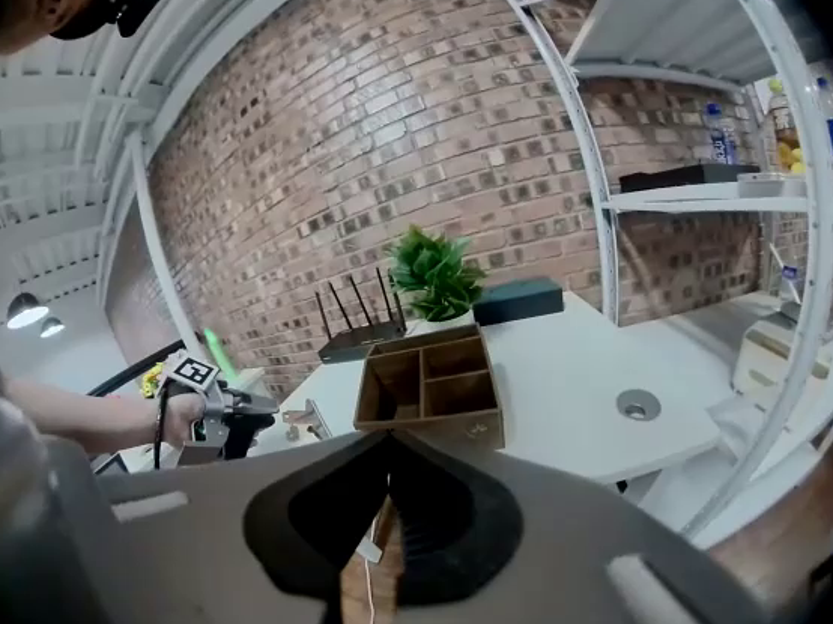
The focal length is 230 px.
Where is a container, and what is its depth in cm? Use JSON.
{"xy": [430, 426], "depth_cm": 26.2}
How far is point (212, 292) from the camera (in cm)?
112.3
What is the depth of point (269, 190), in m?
0.782
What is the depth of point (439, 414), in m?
0.315
